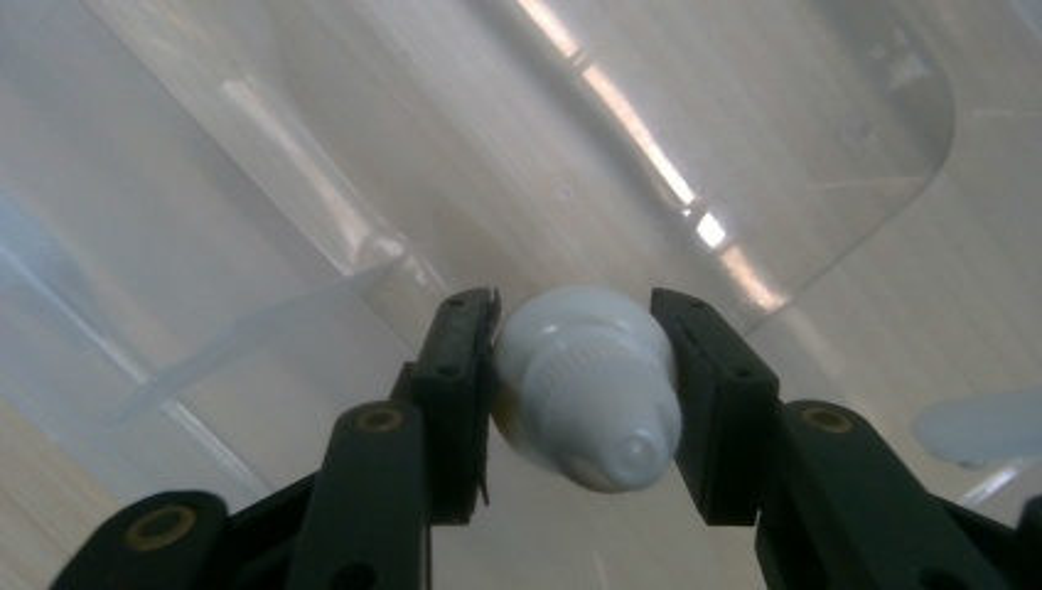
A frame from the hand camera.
Side to side, the width of the small white bottle is about 0.027 m.
